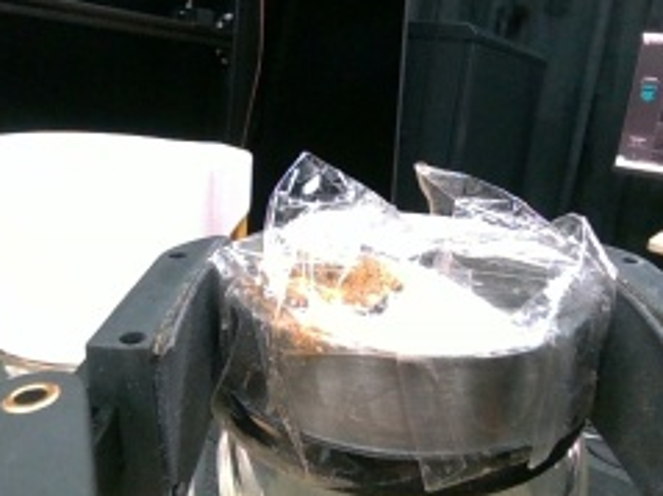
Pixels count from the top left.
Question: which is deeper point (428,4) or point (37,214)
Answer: Point (428,4).

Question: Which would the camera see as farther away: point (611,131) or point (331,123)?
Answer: Point (611,131).

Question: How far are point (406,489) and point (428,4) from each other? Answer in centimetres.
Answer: 229 cm.

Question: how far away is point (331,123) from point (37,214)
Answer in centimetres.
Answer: 130 cm.

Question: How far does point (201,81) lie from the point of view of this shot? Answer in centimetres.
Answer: 140 cm.

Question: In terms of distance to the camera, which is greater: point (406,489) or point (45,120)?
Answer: Point (45,120).

